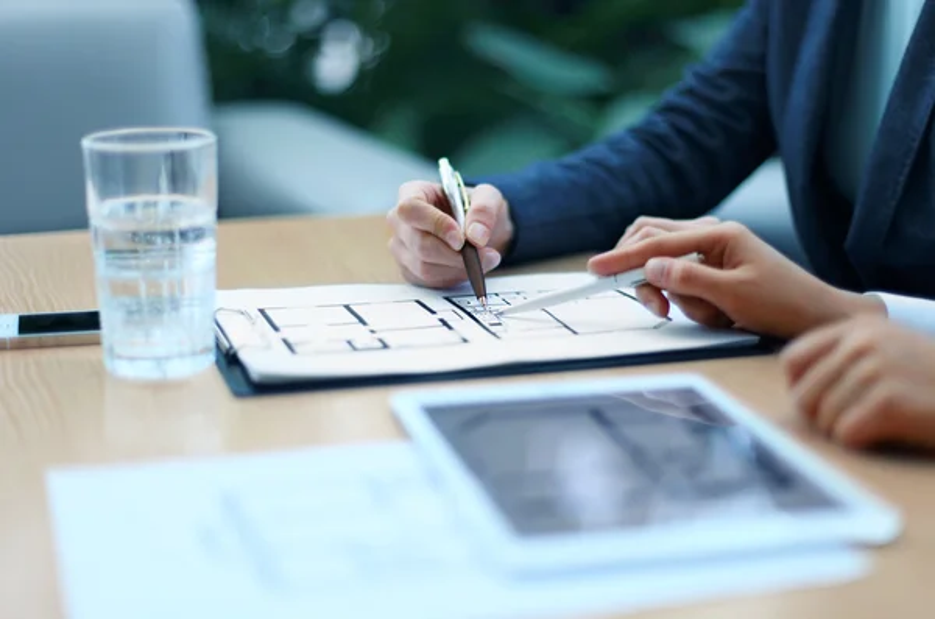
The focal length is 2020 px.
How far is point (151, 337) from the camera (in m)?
1.043
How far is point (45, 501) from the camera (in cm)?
89.4
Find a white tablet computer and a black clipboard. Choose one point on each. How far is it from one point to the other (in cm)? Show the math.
White tablet computer: pixel (631, 473), depth ≈ 89.2 cm
Black clipboard: pixel (469, 374), depth ≈ 103.2 cm
Difference in the image plane ≈ 8.1 cm
Depth difference = 103.2 - 89.2 = 14.0 cm
Total distance = √(difference in the image plane² + depth difference²) = √(8.1² + 14.0²) = 16.2 cm
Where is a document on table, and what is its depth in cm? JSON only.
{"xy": [441, 329], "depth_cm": 110.4}
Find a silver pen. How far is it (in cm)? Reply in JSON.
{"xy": [585, 290], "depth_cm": 114.2}
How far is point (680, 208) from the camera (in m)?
1.439
